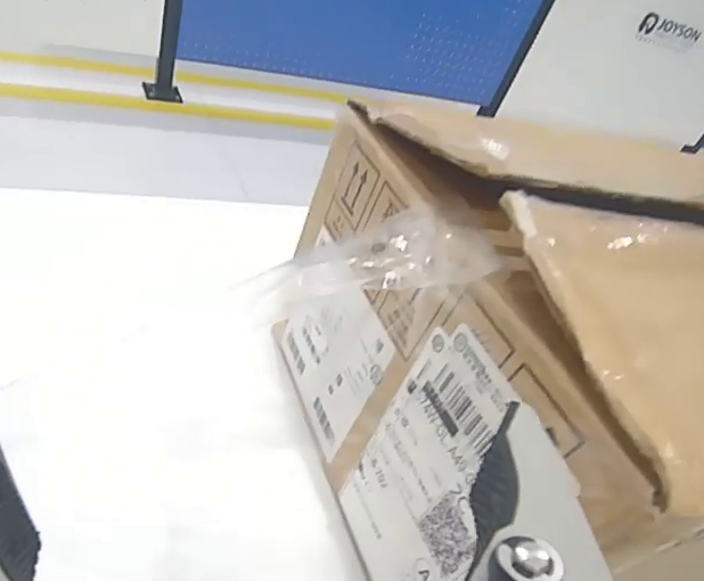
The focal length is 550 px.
Say the depth of the box @ (632,373). 0.178 meters
Please tell me the depth of pixel (154,205) as seen from the camera. 0.465 meters
Would you say pixel (16,333) is behind pixel (145,525), depth-wise, from the camera's view? (yes/no) Yes
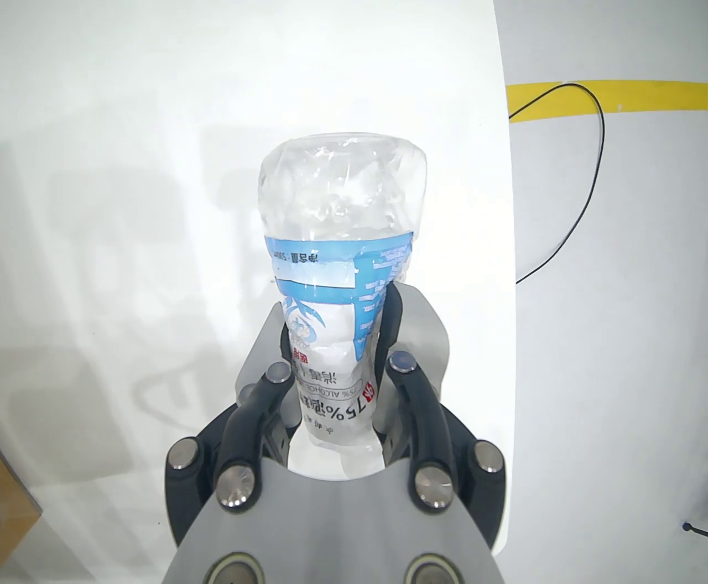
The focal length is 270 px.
Say the depth of the white table @ (139,139). 0.137 meters
Please tell me the depth of pixel (147,298) as seen from the camera. 0.158 meters
Would you say pixel (336,280) is behind pixel (606,357), depth-wise, from the camera's view? (yes/no) No
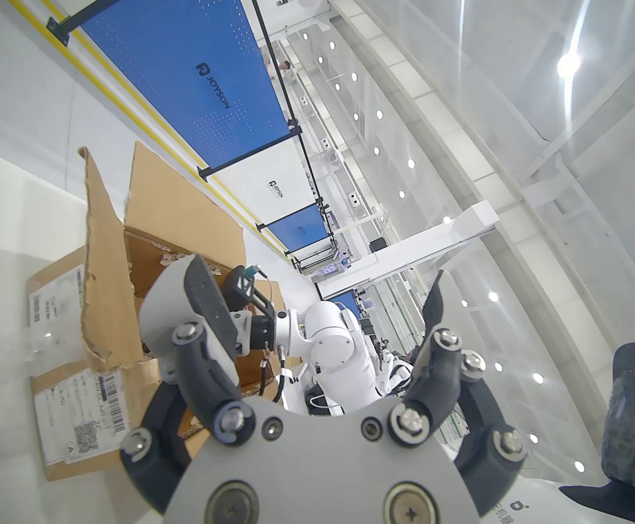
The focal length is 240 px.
Say the depth of the box @ (163,219). 0.319 meters
Please tell me the depth of pixel (326,175) as seen from the camera. 8.202 meters
Would you say pixel (292,221) is behind pixel (209,206), depth-wise, from the camera's view? (yes/no) Yes
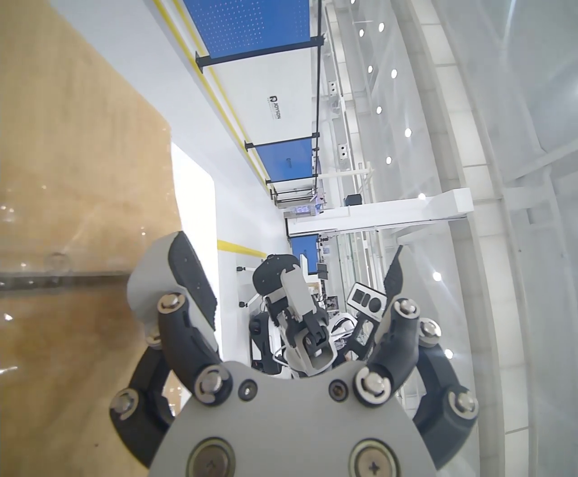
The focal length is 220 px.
Say the depth of the box @ (68,180). 0.090 meters
Please tell me the depth of pixel (425,156) as seen from the camera. 5.244 meters
Would you say pixel (422,176) is behind pixel (343,17), depth-wise, from the camera's view? (yes/no) No
